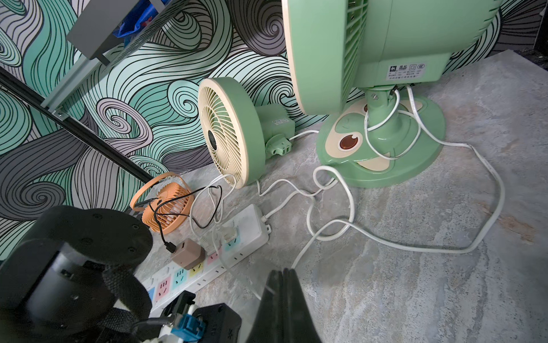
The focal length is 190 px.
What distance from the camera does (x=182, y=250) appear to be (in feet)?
1.13

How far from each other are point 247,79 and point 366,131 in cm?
31.5

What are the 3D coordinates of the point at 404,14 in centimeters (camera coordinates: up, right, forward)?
(13.7, 11.9, 18.2)

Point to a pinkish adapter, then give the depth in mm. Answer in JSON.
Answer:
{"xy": [187, 253], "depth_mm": 347}

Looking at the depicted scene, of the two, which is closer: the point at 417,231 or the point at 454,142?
the point at 417,231

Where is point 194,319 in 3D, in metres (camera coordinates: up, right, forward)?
(-0.124, -0.074, 0.169)

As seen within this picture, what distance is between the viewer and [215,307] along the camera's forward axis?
0.17 meters

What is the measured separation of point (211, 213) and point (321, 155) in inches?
12.79

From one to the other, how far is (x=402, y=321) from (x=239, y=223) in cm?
28.5

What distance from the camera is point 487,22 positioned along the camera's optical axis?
0.576ft

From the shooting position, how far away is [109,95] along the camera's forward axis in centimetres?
57.6

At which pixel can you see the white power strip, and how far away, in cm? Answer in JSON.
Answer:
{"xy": [205, 269], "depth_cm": 35.7}

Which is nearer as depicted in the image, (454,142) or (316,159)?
(454,142)

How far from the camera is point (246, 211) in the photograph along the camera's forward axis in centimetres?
40.4

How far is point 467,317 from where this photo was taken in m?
0.19

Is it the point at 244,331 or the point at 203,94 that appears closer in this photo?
the point at 244,331

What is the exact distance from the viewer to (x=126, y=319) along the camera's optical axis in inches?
6.97

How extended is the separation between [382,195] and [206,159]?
59.4cm

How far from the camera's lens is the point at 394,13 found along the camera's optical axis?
18.3 centimetres
